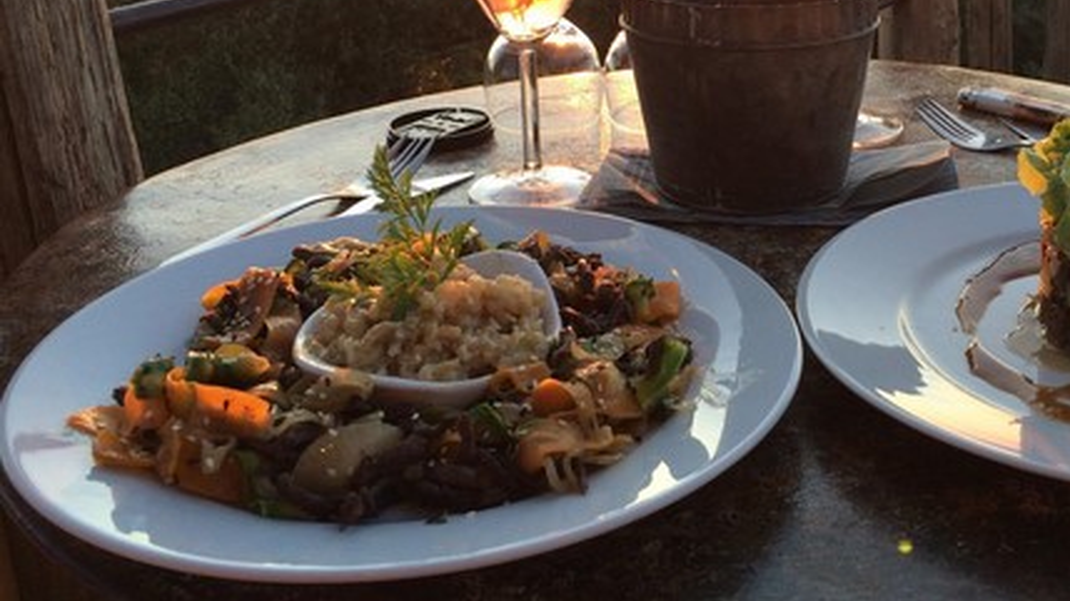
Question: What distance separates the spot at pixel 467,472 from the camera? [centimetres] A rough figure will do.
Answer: 68cm

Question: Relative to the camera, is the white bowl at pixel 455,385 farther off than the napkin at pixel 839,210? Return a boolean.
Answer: False

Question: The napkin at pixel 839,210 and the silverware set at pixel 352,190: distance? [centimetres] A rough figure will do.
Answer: 22cm

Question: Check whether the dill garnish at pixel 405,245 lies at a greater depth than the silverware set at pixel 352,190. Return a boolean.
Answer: False

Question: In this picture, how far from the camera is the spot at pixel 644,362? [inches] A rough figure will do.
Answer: 29in

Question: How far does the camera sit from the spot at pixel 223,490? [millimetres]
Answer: 683mm

